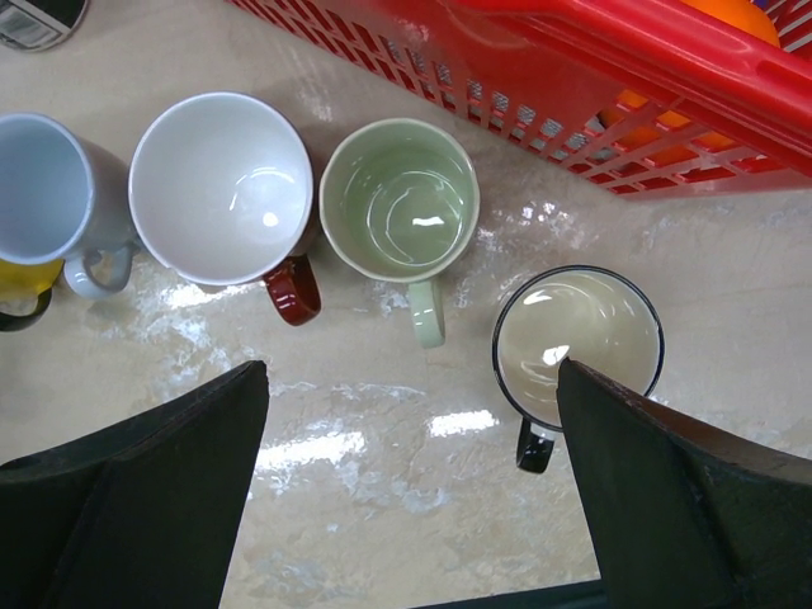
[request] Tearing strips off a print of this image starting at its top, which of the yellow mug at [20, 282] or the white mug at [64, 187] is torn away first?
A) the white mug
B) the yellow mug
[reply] A
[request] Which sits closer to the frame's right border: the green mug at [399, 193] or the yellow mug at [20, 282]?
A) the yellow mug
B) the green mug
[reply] B
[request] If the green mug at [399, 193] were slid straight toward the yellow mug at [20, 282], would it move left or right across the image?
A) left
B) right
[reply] A
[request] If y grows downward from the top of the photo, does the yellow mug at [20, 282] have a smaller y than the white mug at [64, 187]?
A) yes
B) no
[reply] B
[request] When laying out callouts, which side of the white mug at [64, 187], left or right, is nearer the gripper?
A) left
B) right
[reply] B
